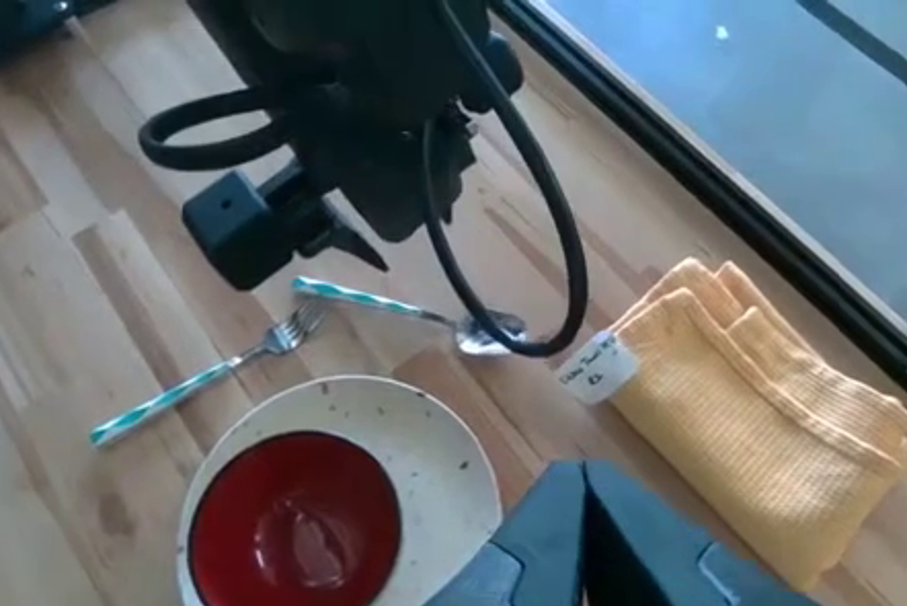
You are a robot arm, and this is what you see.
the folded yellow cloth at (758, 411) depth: 43.3 centimeters
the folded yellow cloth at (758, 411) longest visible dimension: 19.2 centimeters
